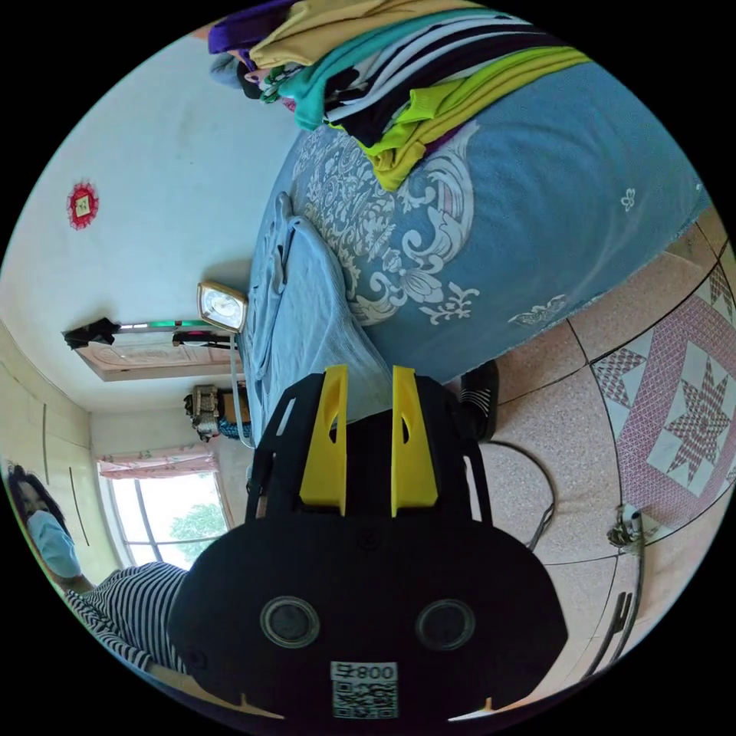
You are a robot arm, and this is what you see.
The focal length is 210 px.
Q: distance from camera to point (454, 231)?
A: 15.9cm.
Q: How much distance separates the camera from point (219, 495)?
A: 287.9cm.
Q: Which is further into the scene, point (300, 310) or point (405, 283)?
A: Point (300, 310).
Q: quick check: point (292, 191) or point (302, 185) closer to cam?
A: Point (302, 185).
Q: How far from the camera would you say point (280, 329) is?
A: 61.1cm.
Q: Please give distance of point (454, 231) from point (280, 329).
A: 56.9cm.
Q: What distance is there between point (300, 310) and point (405, 283)?
A: 30.4cm.
Q: For the log: distance between point (292, 191) and point (219, 495)?
A: 432.9cm.
